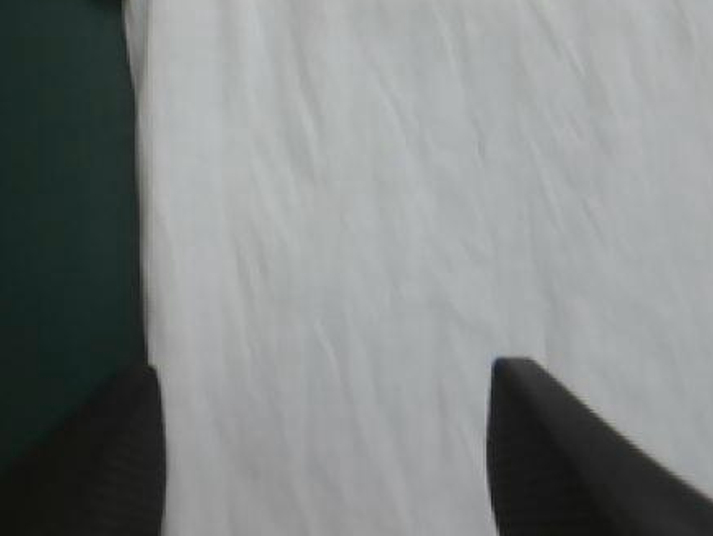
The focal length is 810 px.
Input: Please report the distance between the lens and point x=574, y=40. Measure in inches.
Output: Roughly 9.6 inches.
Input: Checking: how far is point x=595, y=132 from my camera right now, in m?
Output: Roughly 0.240 metres.
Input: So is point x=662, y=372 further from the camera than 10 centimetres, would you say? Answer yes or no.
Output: Yes.
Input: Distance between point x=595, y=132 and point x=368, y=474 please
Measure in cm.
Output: Roughly 11.7 centimetres.
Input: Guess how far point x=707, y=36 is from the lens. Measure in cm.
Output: Roughly 25.3 centimetres.
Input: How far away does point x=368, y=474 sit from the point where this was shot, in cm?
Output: Roughly 21.3 centimetres.
